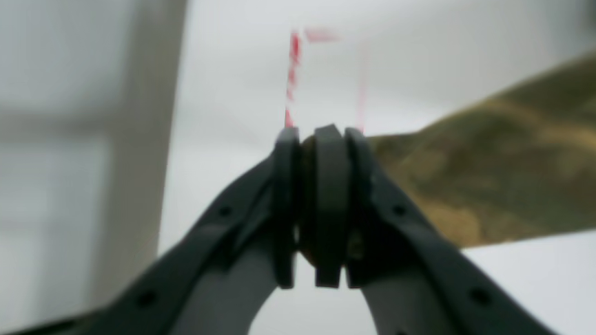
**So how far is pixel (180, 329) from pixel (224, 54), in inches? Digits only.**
17.5

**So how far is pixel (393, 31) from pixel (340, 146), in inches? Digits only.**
13.7

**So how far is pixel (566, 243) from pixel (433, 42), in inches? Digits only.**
9.0

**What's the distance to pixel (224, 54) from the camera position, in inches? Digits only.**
18.4

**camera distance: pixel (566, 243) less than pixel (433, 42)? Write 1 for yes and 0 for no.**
1

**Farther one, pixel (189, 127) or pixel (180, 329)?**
pixel (189, 127)

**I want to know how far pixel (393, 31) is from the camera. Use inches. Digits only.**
15.8

